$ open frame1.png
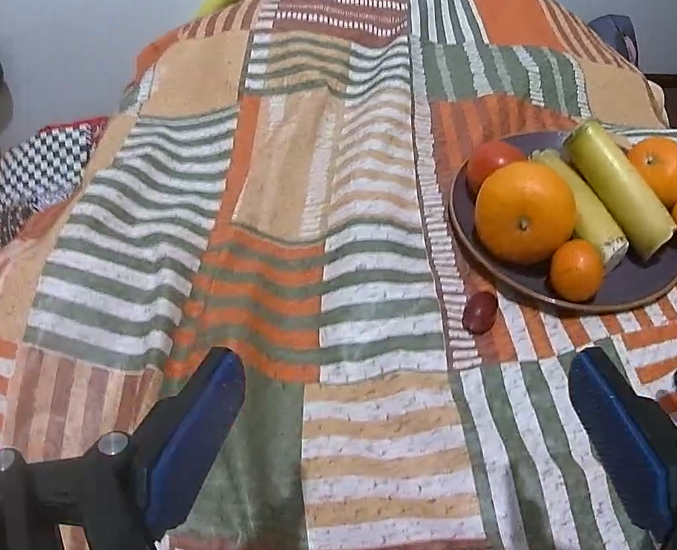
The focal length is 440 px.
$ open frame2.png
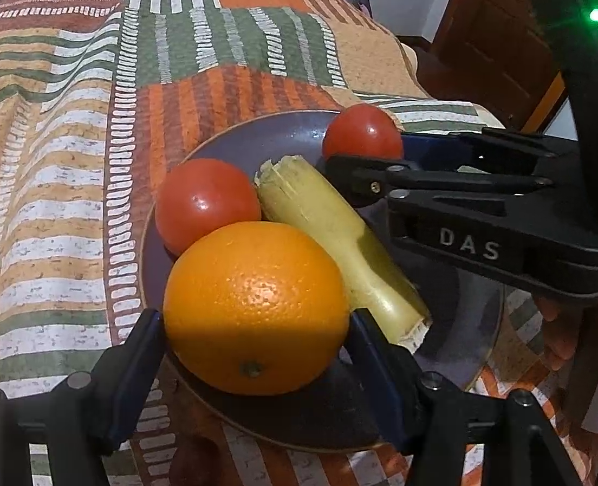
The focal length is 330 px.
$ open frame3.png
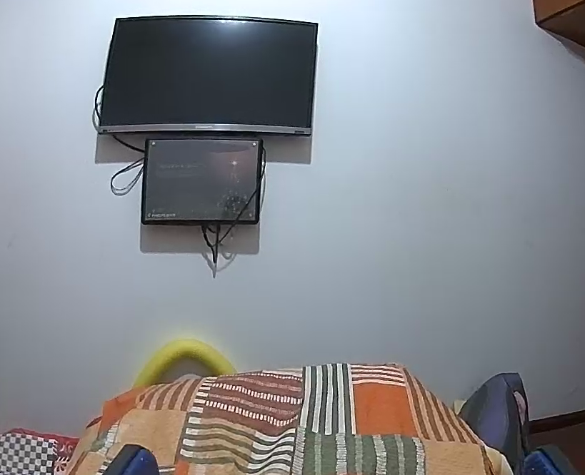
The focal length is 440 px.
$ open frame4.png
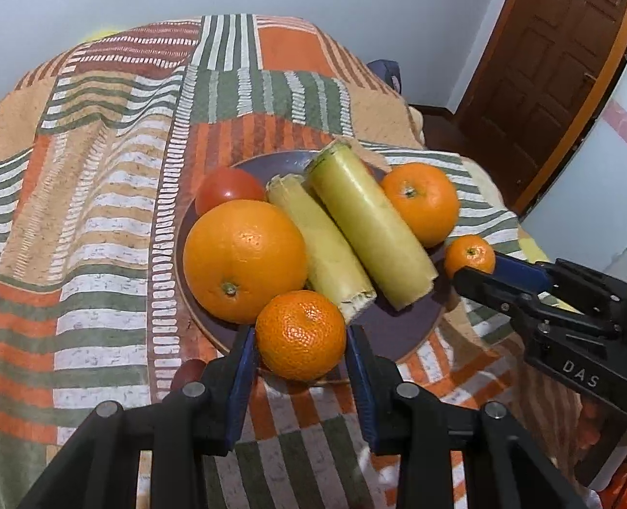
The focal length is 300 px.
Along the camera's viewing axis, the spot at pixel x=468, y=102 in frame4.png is 169.9 centimeters out.
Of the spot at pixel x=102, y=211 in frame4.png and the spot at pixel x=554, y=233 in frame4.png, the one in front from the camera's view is the spot at pixel x=102, y=211 in frame4.png.
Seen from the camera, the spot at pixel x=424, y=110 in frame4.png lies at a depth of 183.3 centimeters.
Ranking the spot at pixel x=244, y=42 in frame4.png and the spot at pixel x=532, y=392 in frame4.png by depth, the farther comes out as the spot at pixel x=244, y=42 in frame4.png.
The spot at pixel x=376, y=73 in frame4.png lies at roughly 120.0 centimeters from the camera.
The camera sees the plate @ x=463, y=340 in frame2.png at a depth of 15.3 centimeters.
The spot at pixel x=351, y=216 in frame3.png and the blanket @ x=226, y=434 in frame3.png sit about 106.8 centimeters from each other.
